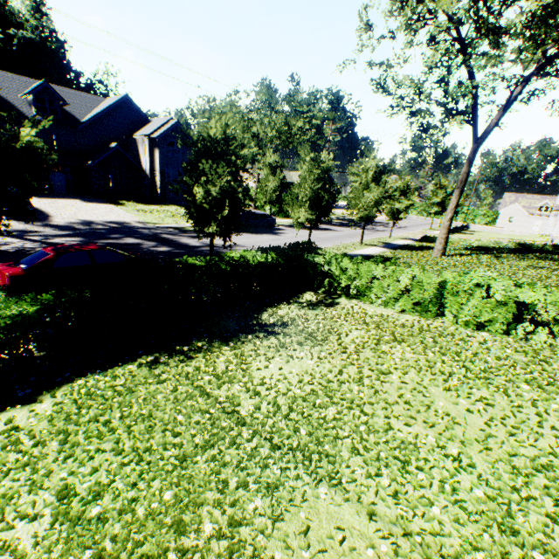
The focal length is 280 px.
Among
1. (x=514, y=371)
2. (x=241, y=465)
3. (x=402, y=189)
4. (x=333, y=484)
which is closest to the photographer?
(x=333, y=484)

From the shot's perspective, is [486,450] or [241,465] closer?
[241,465]

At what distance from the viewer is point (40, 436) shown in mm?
4223

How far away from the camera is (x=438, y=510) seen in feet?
10.0

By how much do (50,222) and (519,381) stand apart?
2618 cm

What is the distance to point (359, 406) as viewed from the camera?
490 centimetres

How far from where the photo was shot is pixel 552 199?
64.9m

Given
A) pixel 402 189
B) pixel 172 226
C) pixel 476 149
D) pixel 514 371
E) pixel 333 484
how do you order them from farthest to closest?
pixel 402 189 → pixel 172 226 → pixel 476 149 → pixel 514 371 → pixel 333 484

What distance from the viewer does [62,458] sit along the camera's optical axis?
386 centimetres

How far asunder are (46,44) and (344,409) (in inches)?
3082

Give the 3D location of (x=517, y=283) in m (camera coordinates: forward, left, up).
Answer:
(8.04, -6.85, -0.11)

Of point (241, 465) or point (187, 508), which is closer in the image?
point (187, 508)

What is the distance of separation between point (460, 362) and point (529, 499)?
3.52 meters

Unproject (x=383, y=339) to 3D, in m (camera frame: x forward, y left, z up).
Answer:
(7.46, -2.79, -1.60)

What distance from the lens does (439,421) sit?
4488mm

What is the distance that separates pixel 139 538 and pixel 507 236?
51635mm

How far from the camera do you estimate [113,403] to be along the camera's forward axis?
197 inches

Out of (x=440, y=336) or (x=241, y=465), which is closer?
(x=241, y=465)

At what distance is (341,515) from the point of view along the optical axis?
312 cm

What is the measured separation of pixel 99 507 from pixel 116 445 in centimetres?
91

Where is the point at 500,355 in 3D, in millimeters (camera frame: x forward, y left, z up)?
(6609, -5215, -1807)

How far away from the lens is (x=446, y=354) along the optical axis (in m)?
6.64

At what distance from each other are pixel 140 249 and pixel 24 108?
2444cm
